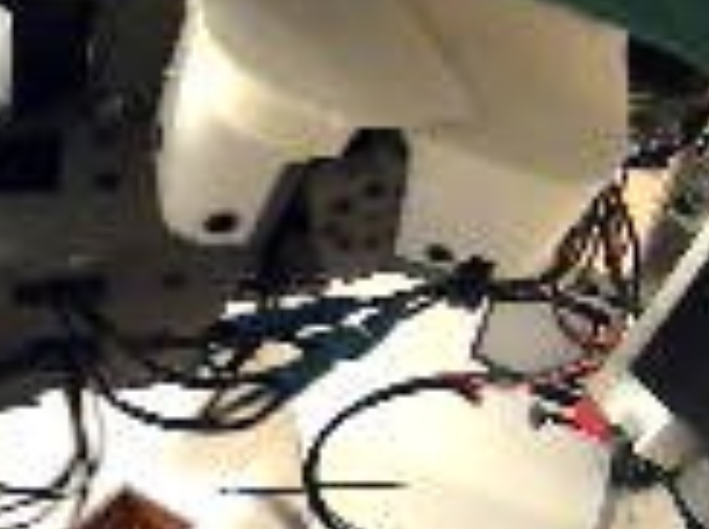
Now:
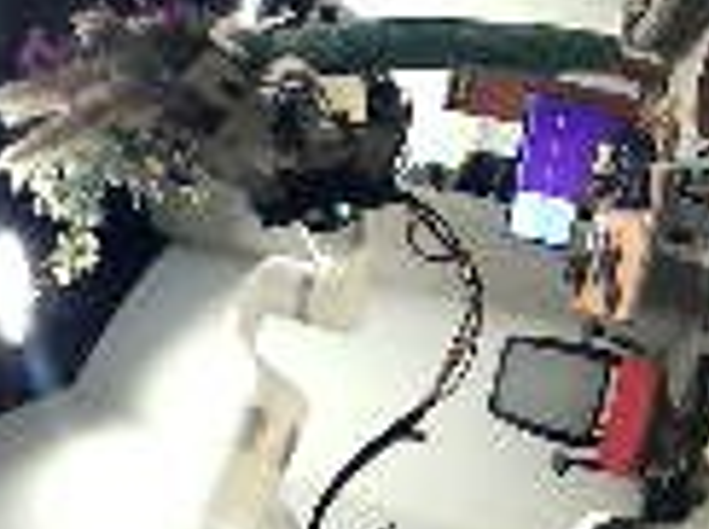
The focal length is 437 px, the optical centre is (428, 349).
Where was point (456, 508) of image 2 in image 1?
[427, 450]
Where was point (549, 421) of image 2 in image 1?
[530, 373]
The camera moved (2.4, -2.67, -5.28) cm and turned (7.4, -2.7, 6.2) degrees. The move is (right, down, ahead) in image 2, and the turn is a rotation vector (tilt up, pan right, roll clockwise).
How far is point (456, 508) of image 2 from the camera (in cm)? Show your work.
Same point in image 1: (427, 450)
Lens distortion: small
Corrected for the turn = (427, 450) rotated by (-7.4, 2.7, -6.2) degrees = (462, 510)
Parallax in x = 462 - 456 = 6 px, too small to triangulate
Depth ≈ 201.5 cm
